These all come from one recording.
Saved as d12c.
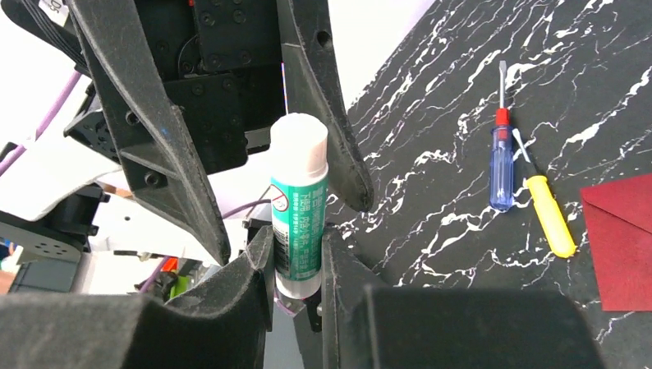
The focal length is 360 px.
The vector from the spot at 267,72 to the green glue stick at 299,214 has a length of 3.8 inches.
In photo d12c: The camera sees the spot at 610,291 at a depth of 11.3 inches.
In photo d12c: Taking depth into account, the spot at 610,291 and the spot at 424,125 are 12.1 inches apart.
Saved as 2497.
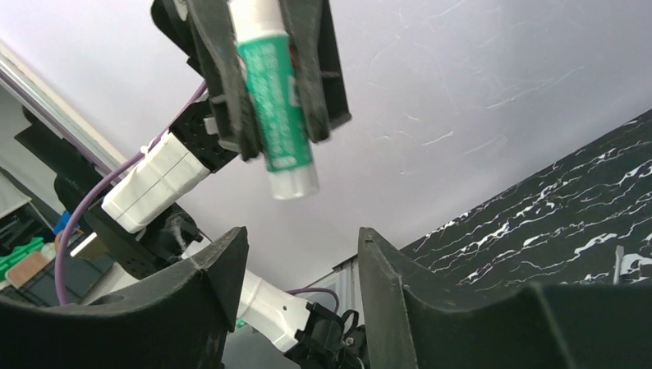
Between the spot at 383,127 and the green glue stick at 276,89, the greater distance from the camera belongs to the spot at 383,127.
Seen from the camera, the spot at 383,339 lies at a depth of 3.4 inches.
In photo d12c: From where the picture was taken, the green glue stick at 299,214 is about 4.7 inches away.
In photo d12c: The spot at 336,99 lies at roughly 6.1 inches from the camera.
